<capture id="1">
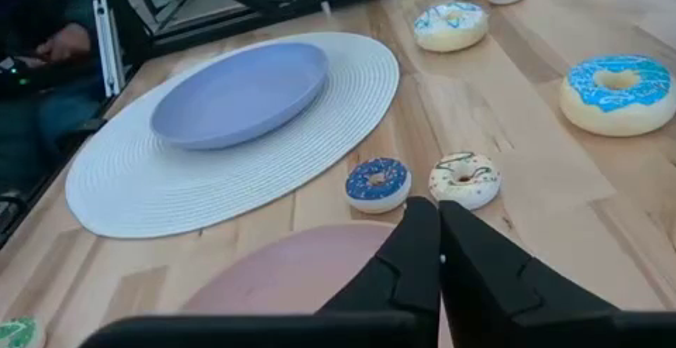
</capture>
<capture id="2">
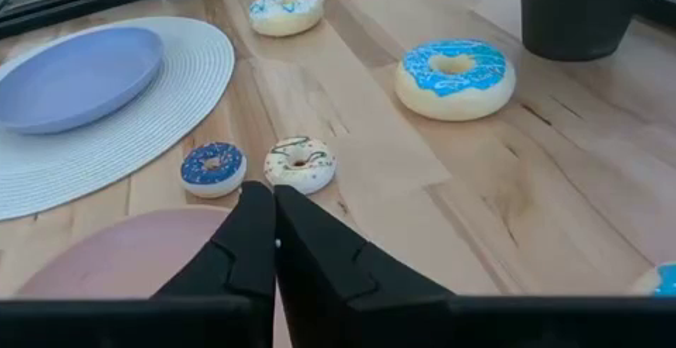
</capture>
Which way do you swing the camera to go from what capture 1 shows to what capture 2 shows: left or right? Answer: right
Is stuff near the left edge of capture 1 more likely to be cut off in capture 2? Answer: yes
